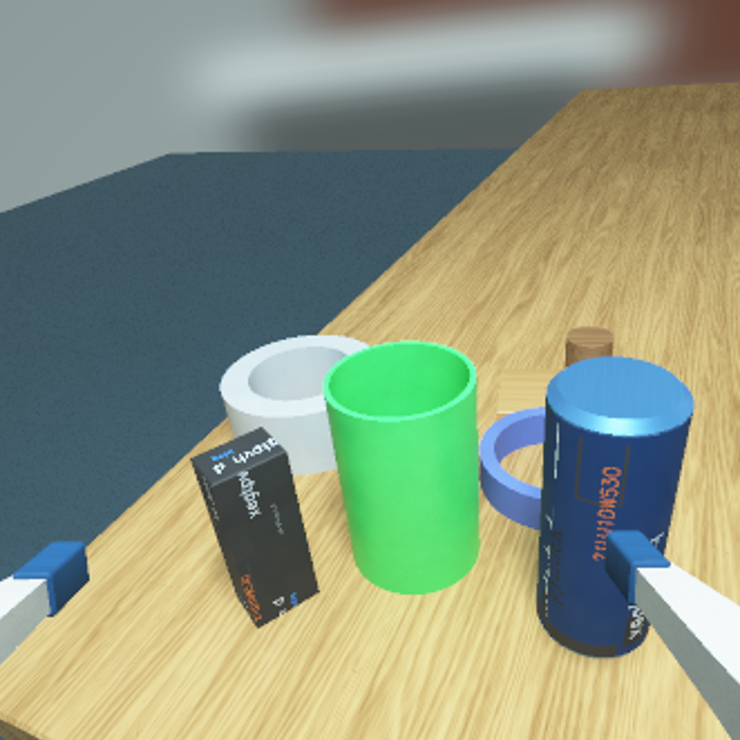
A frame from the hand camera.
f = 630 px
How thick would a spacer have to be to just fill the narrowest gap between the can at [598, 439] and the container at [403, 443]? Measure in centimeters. approx. 3.8 cm
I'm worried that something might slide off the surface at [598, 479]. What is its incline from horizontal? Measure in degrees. approx. 90 deg
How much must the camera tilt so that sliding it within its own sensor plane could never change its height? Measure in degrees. approx. 60 deg
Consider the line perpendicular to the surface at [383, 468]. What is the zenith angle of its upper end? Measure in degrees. approx. 90 deg
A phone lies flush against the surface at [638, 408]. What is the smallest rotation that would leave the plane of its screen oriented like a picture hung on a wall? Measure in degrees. approx. 89 deg
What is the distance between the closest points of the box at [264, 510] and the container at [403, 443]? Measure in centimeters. approx. 2.5 cm
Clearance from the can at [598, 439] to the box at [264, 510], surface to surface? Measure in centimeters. approx. 11.3 cm
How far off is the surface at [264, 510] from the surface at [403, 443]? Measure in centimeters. approx. 7.4 cm
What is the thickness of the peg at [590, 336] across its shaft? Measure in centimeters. approx. 3.2 cm
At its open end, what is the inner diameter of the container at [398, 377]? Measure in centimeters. approx. 6.8 cm
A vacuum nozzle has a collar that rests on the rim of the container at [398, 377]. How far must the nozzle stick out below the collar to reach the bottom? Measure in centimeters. approx. 10.9 cm
